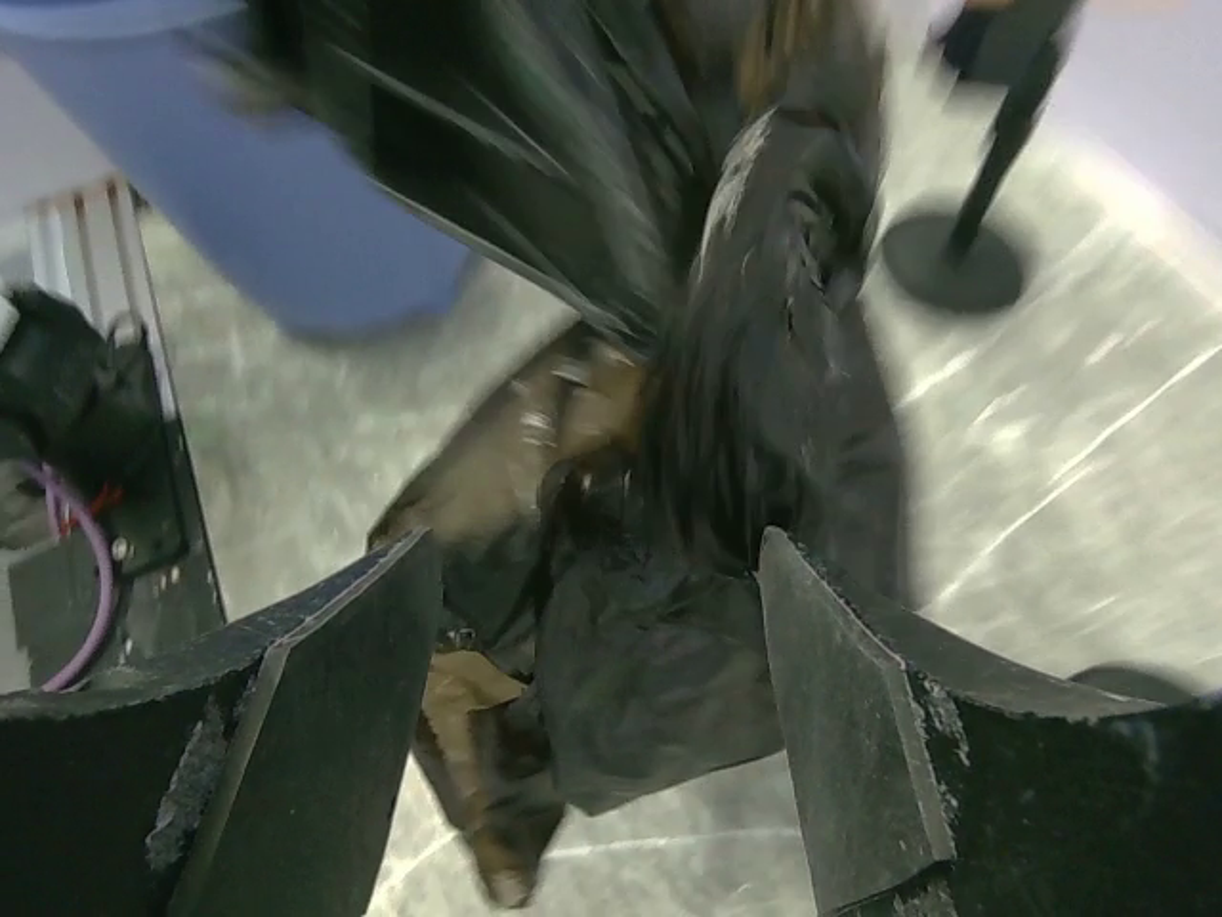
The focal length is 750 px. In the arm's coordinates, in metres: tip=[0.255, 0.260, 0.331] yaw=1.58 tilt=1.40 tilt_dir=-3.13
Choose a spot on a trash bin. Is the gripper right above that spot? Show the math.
Trash bin: at (270, 199)
Spot straight below the gripper: (606, 578)
Gap right in the image ≈ -0.212 m
Gap up in the image ≈ 0.285 m
Image right, in the arm's axes = (cos(yaw), sin(yaw)) = (cos(1.58), sin(1.58)) = (-0.009, 1.000)
Image up, in the arm's axes = (-sin(yaw), cos(yaw)) = (-1.000, -0.009)
Move = gap right × image right + gap up × image up = -0.212 × (-0.009, 1.000) + 0.285 × (-1.000, -0.009) = (-0.283, -0.215) m
Goal = tip + move = (0.255, 0.260) + (-0.283, -0.215) = (-0.028, 0.045) m
Length of the move = √((-0.283)² + (-0.215)²) = 0.355 m
Lined up (within 0.02 m)? 0.355 ≥ 0.02, so no
